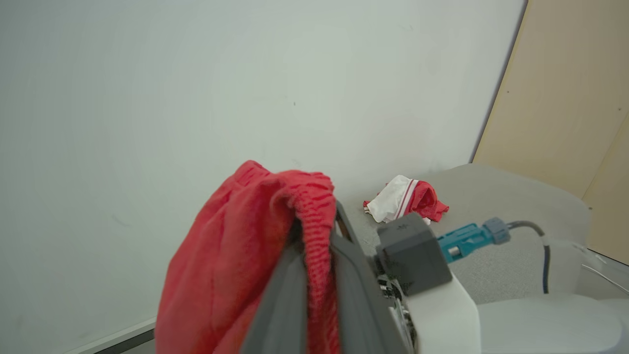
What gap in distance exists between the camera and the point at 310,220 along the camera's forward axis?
0.076m

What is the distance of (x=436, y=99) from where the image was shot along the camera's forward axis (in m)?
1.055

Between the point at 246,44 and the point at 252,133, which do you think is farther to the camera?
the point at 252,133

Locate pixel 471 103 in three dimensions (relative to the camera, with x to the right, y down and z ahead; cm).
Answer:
(85.6, -46.2, 128.9)

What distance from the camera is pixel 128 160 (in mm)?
449

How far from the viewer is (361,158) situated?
2.899ft

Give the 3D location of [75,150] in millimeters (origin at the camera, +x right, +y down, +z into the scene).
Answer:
(-412, -64, 395)

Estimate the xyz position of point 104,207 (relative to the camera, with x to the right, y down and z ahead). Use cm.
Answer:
(-40.8, 3.8, 45.1)

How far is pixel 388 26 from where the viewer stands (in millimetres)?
724

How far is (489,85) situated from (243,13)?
1.424m

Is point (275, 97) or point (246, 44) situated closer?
point (246, 44)

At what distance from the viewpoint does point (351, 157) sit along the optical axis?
849 millimetres

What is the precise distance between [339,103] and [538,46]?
41.94 inches

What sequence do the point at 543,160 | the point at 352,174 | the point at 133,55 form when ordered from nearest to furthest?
1. the point at 133,55
2. the point at 352,174
3. the point at 543,160

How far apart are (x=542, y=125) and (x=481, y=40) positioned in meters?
0.492

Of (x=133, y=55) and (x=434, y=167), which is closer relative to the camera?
(x=133, y=55)

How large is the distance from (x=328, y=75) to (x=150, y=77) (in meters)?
0.427

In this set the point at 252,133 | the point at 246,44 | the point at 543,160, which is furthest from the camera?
the point at 543,160

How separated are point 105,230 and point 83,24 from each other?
365 mm

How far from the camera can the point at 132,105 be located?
42.4 cm

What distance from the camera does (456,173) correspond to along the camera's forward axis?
94.3 centimetres

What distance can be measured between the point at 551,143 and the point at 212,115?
1.418m

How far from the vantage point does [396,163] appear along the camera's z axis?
3.453 feet
